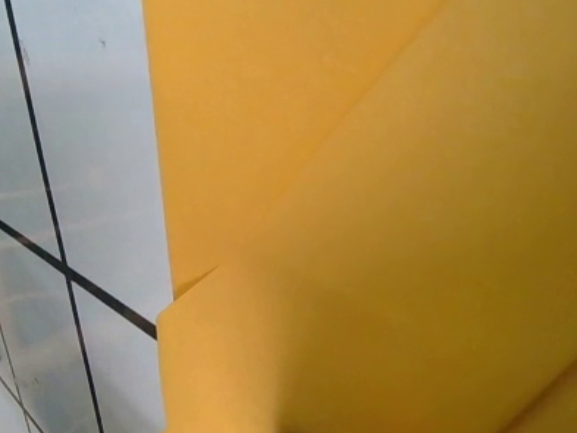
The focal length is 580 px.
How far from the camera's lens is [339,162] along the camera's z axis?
6.7cm

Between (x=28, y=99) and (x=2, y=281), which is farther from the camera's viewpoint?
(x=2, y=281)

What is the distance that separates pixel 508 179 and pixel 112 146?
3.17 inches

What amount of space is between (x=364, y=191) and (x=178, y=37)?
0.126 feet

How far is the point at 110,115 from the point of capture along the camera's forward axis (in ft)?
0.358

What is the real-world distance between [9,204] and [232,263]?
0.391ft

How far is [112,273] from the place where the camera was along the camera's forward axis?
0.130 metres

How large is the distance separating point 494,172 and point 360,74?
1.8 centimetres

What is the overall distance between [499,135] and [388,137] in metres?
0.012

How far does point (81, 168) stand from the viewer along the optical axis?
0.417 ft

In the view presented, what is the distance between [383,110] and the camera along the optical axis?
0.200 ft

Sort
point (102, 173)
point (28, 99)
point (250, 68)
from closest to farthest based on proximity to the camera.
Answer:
point (250, 68) → point (102, 173) → point (28, 99)

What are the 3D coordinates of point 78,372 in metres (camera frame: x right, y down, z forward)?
(-0.064, 0.048, 0.173)

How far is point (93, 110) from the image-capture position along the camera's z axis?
0.114 meters

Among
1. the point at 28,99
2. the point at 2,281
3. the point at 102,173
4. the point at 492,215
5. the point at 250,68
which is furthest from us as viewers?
the point at 2,281

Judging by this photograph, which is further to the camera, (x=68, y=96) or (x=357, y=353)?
(x=68, y=96)

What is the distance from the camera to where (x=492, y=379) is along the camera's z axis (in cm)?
6.1

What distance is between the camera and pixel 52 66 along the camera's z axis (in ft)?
0.405

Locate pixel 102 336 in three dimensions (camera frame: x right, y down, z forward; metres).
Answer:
(-0.048, 0.031, 0.147)

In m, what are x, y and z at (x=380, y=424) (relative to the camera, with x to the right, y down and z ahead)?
(0.012, 0.027, 0.075)

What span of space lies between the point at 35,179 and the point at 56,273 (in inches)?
1.08

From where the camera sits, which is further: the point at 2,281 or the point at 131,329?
the point at 2,281

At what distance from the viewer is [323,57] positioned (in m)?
0.066
